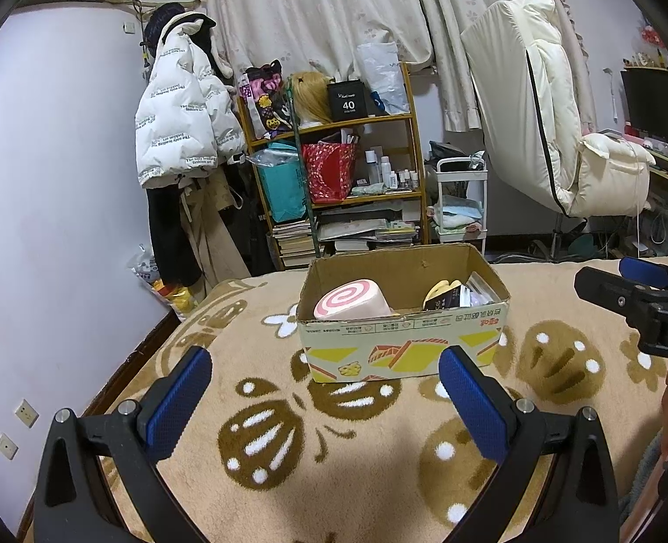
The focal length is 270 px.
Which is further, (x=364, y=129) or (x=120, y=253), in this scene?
(x=364, y=129)

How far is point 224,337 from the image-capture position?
43.7 centimetres

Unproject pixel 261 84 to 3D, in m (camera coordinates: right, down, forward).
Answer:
(-0.275, -0.729, 0.846)

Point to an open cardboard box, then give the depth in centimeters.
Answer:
(399, 343), 28.3 centimeters

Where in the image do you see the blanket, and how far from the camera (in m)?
(329,466), 0.232 m

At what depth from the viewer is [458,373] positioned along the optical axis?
90 mm

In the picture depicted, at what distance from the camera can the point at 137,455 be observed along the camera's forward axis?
42 mm

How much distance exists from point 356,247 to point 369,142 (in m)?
0.520

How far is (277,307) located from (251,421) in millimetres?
245

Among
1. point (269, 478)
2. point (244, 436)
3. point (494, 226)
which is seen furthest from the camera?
point (494, 226)

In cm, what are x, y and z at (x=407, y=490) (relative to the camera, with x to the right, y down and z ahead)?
(7.4, 21.4, 19.4)

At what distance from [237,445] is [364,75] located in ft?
3.897

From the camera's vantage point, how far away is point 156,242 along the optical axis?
0.943 metres

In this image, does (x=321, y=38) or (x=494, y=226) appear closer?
(x=321, y=38)

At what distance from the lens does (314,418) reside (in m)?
0.288

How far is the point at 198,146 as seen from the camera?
2.434ft

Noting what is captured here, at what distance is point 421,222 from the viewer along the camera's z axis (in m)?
1.117

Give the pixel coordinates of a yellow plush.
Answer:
(439, 288)

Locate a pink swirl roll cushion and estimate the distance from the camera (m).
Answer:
(352, 298), 0.291 m

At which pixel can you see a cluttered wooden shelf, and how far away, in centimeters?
(347, 168), 104.5 centimeters

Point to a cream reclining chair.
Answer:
(570,137)

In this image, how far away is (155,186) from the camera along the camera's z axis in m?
0.741

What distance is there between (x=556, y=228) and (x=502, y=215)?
0.410 m
